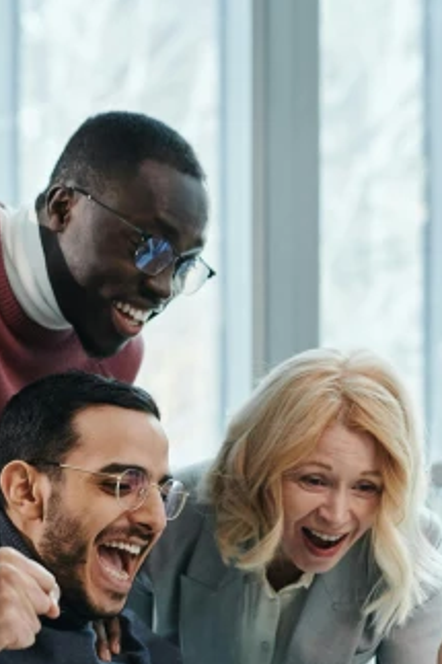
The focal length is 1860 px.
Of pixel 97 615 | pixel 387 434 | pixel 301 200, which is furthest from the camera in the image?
pixel 301 200

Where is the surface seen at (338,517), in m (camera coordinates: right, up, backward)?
(0.16, -0.25, -2.53)

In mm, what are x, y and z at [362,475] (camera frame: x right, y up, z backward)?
(195, -198, -2555)

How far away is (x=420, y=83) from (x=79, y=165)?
1.51m

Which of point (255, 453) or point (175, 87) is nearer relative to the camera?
point (255, 453)

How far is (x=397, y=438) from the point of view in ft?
8.41

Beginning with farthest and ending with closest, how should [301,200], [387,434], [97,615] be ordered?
[301,200], [387,434], [97,615]

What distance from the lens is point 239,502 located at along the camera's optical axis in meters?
2.59

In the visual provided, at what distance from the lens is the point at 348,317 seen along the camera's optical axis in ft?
12.4

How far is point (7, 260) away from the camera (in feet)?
8.36

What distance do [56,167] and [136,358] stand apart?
36cm

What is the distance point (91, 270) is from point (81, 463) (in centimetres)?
33

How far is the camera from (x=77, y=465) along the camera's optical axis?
2.19 meters

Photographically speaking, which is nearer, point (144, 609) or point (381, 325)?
point (144, 609)

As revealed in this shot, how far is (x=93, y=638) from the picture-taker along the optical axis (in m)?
2.14

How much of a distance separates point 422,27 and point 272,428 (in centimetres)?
152

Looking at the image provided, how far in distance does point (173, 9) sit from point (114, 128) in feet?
5.18

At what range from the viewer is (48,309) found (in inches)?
99.0

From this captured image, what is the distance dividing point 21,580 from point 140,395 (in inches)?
22.6

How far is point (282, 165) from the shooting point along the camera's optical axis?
12.4ft

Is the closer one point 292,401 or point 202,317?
point 292,401

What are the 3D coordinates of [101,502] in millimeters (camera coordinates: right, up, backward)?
(-140, -200, -2174)

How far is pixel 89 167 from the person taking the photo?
246 centimetres
